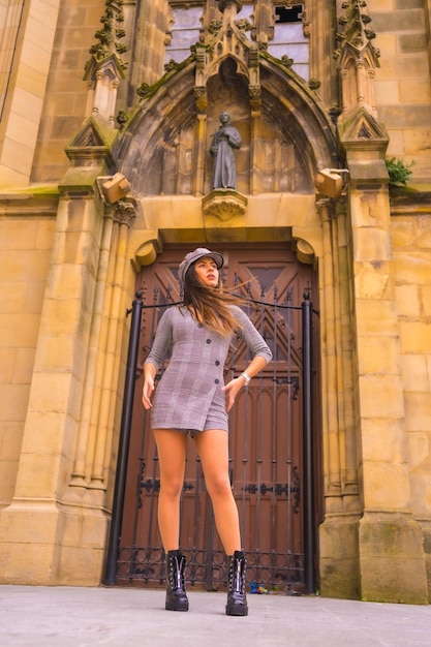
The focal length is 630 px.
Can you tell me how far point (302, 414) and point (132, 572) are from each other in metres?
2.36

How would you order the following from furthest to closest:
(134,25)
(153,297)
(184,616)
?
(134,25) → (153,297) → (184,616)

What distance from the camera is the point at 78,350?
643 centimetres

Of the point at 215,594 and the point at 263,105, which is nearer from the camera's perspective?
the point at 215,594

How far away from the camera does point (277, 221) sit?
7617mm

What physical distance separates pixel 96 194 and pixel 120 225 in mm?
568

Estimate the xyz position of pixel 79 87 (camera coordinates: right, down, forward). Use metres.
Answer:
(-1.93, -3.34, 8.85)

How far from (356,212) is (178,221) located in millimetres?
2250

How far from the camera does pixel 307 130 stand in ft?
25.7

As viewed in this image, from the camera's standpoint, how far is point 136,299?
23.9 feet

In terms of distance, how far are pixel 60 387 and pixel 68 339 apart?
50cm

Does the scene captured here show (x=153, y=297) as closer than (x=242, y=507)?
No

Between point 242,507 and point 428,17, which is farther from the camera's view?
point 428,17

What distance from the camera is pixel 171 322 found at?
11.6ft

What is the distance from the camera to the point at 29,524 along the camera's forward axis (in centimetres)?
556

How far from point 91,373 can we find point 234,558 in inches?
156

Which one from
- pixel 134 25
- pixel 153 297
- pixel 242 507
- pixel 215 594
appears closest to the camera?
pixel 215 594

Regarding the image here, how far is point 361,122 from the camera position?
716 cm

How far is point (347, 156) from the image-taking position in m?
7.02

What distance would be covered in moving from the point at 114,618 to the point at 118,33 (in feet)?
25.1

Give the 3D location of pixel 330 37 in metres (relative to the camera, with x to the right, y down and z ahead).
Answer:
(1.60, -3.99, 8.76)

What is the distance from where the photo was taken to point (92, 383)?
6.68m

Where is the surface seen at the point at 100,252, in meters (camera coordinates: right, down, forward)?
(-1.34, -0.83, 7.32)
